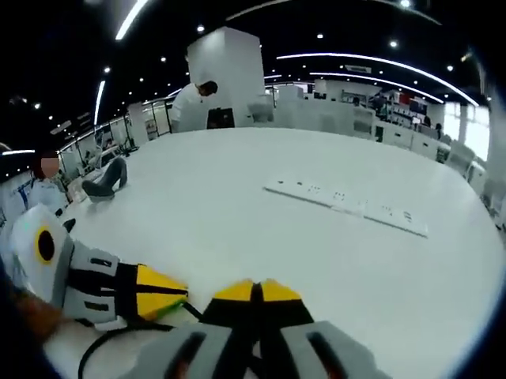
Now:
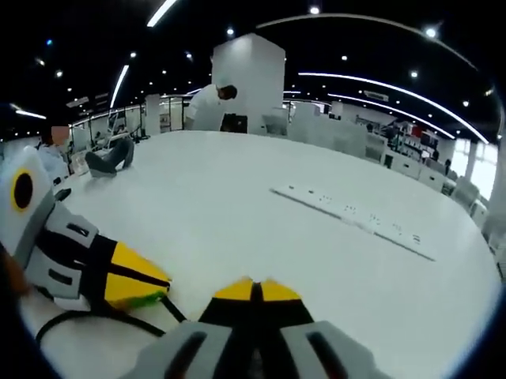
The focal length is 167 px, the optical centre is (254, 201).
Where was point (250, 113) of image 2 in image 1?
[234, 104]
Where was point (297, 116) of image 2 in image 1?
[281, 100]
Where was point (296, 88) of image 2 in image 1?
[276, 72]
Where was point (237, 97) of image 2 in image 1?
[218, 91]
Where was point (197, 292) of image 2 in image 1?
[210, 294]
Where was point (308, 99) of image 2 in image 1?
[290, 81]
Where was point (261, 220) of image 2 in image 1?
[255, 220]
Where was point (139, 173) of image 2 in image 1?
[136, 189]
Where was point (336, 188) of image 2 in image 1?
[325, 174]
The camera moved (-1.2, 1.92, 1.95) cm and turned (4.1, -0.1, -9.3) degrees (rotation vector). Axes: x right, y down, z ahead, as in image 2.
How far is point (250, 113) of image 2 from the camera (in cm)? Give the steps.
In image 1: (234, 104)
Lens distortion: too large to triangulate
Estimated depth ≈ 266.5 cm
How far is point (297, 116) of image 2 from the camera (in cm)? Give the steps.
In image 1: (281, 100)
Lens distortion: too large to triangulate
Estimated depth ≈ 88.0 cm
